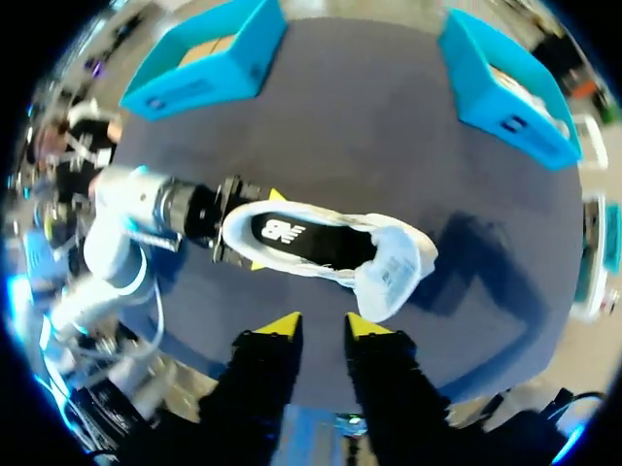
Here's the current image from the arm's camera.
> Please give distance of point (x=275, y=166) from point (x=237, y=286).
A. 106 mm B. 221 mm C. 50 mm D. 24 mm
B
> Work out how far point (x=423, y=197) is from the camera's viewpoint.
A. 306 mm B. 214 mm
A
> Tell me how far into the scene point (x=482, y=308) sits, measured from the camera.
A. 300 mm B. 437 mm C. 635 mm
A
